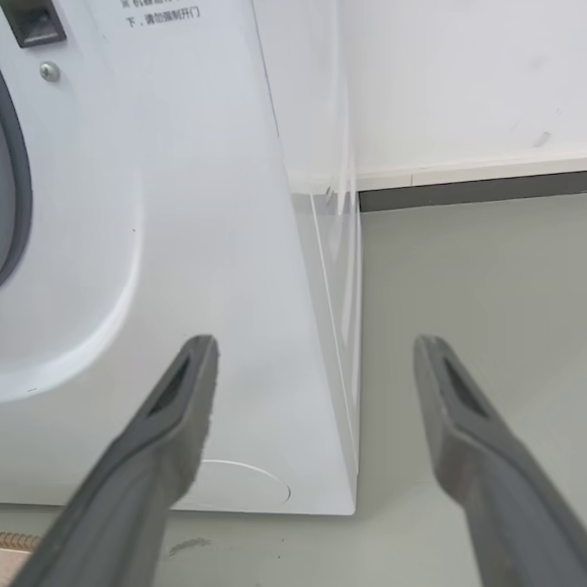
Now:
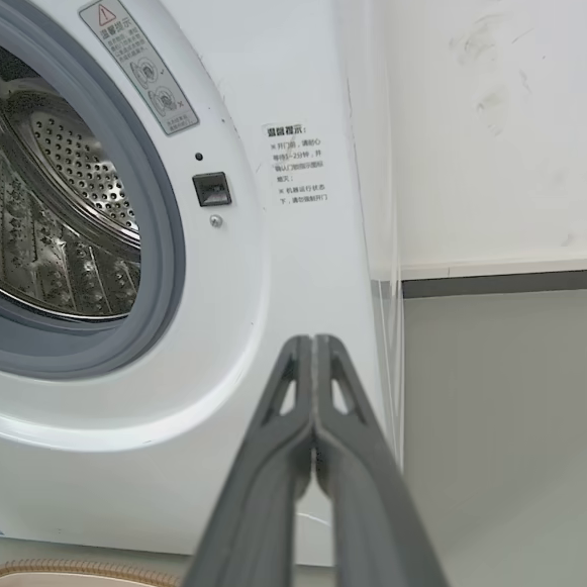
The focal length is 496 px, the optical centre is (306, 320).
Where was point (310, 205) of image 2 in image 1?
[174, 27]
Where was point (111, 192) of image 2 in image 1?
hidden
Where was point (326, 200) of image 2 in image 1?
[198, 17]
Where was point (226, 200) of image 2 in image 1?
[58, 36]
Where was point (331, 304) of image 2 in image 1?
[231, 190]
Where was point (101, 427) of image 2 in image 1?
out of view
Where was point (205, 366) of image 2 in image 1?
[85, 291]
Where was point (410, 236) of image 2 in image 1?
[367, 139]
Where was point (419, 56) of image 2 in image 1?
out of view
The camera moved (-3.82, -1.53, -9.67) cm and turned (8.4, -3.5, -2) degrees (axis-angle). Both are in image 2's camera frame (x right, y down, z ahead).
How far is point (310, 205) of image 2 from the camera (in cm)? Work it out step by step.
In image 1: (174, 27)
Lens distortion: small
With the camera's turn undone = (174, 27) rotated by (-8.4, 3.5, 2) degrees = (222, 117)
Disparity in x = 222 - 310 = -88 px
Pixels from centre = 222 - 306 = -84 px
Depth = (focal length * move right - pixels from centre * move ahead) / disparity = (496 * (-3.82) - (-84) * (-9.67)) / (-88) = (-1894.72 - 812.28) / (-88) = -2707 / (-88) = 30.8 cm
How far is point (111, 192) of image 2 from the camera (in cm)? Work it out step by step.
In image 1: hidden, so can't triangulate
Depth ~ 82.0 cm
